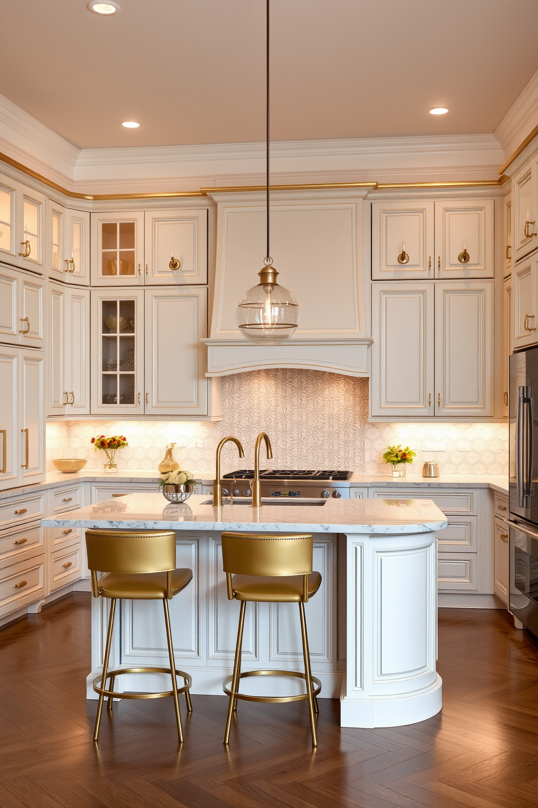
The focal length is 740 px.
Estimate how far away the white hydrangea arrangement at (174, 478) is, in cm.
386.1
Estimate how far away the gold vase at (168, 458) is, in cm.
597.3
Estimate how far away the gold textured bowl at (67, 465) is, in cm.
596.5
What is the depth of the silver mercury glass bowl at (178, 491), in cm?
387.1
